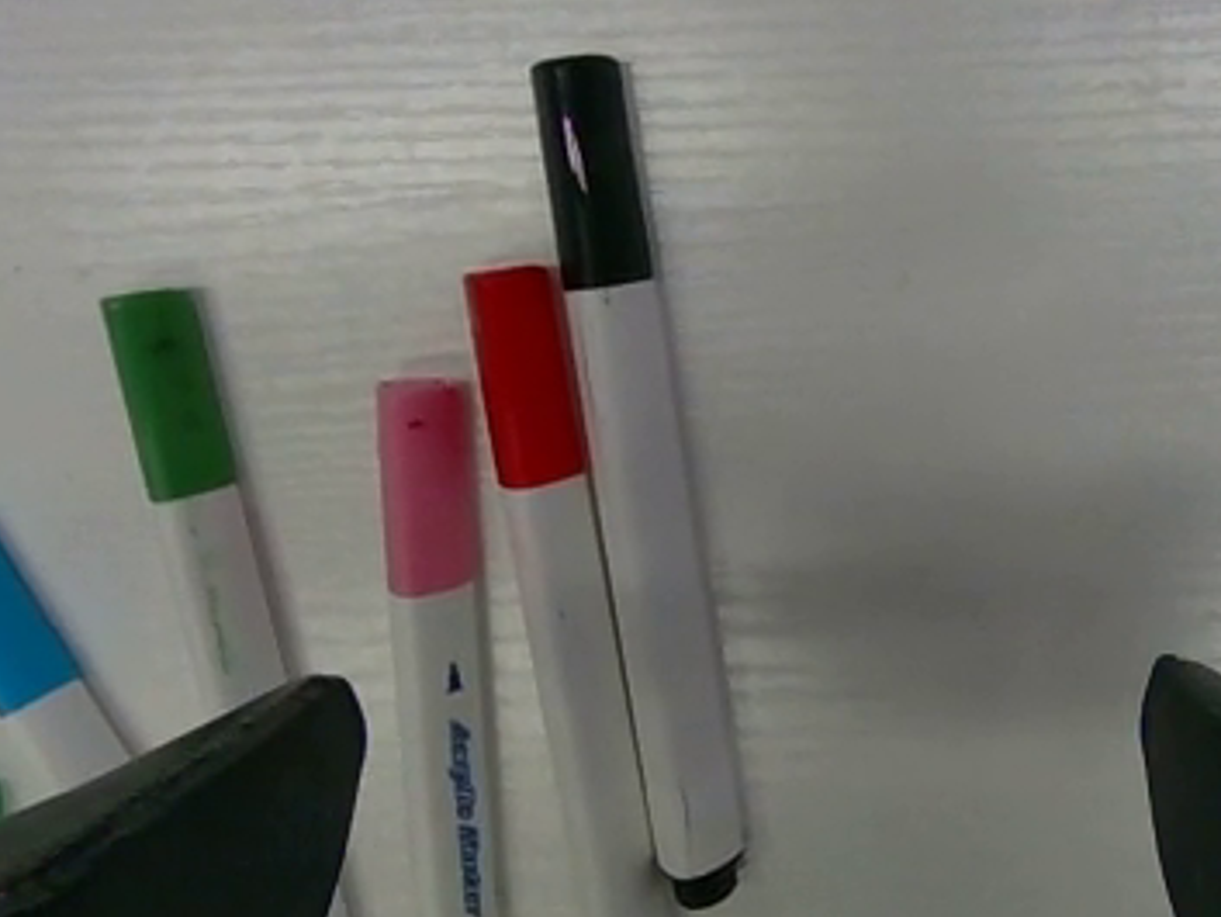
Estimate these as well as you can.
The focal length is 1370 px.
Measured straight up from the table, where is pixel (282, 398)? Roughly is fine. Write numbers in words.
Zero centimetres
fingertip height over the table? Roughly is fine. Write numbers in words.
Five centimetres
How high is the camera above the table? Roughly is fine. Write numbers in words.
Nineteen centimetres
